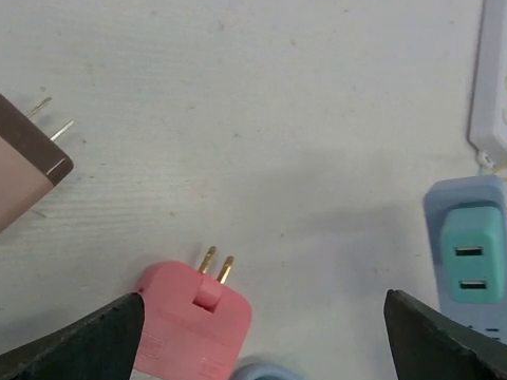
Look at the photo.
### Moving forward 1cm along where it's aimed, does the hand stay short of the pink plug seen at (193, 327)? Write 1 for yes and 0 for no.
1

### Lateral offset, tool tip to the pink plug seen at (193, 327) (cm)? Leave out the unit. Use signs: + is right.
-4.0

